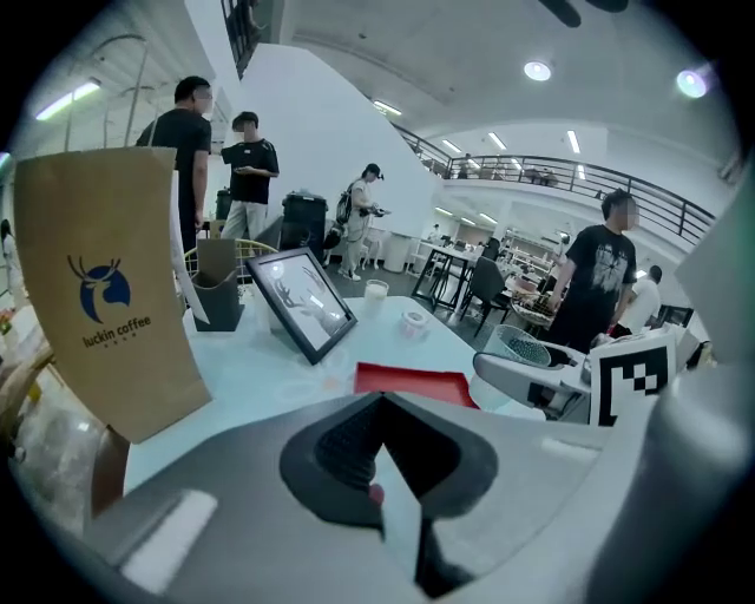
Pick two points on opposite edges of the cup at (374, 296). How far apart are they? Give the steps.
Physical size: about 8.5 cm
Edges: (371, 315), (378, 280)
Size in pixels = sqrt((378 - 371)^2 + (315 - 280)^2) = 36 px
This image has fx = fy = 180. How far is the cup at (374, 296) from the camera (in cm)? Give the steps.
Depth = focal length * physical size / size in pixels = 180 * 8.5 / 36 = 42.5 cm
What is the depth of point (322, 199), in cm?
189.3
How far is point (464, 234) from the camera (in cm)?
448.7
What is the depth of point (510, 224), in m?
3.448
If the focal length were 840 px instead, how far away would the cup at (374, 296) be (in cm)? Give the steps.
Depth = focal length * physical size / size in pixels = 840 * 8.5 / 36 = 198.3 cm
